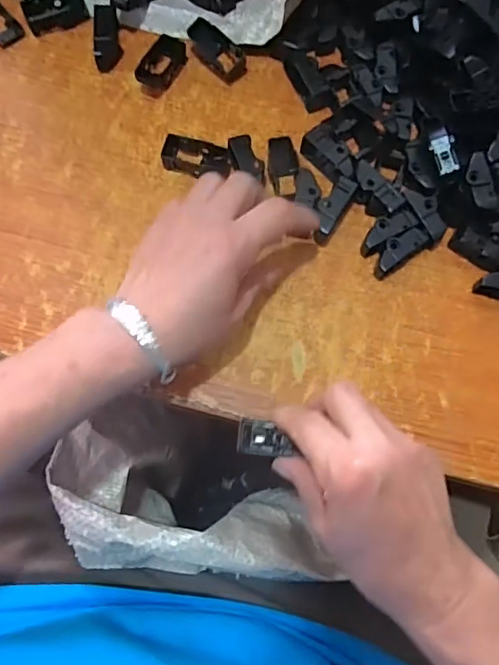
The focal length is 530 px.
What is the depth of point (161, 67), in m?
0.423
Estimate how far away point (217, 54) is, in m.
0.424
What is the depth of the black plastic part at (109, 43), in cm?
43.2
